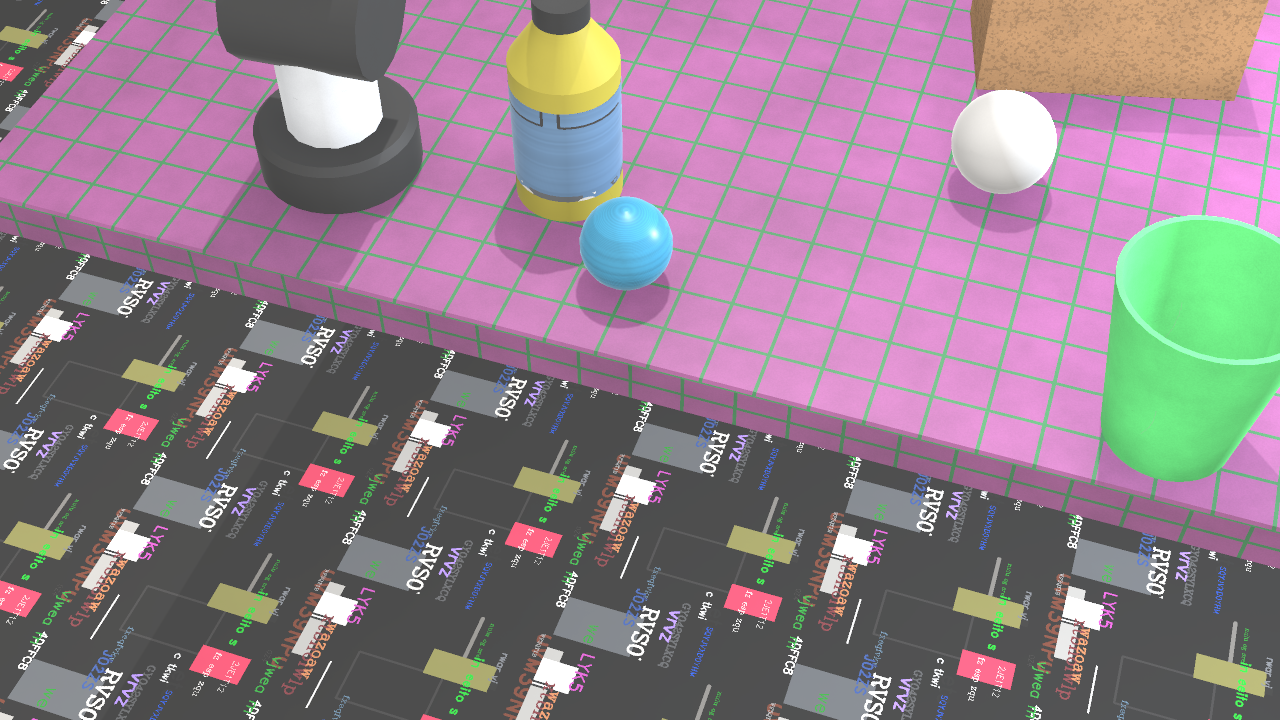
the cup near <1201, 311> / the ball near <1004, 141> distance: 14.7 centimeters
the bottle near <565, 111> ↔ the spot at <507, 28> distance: 19.2 centimeters
the ball near <1004, 141> camera range: 89.7 centimeters
measured depth of the cup near <1201, 311>: 81.3 centimeters
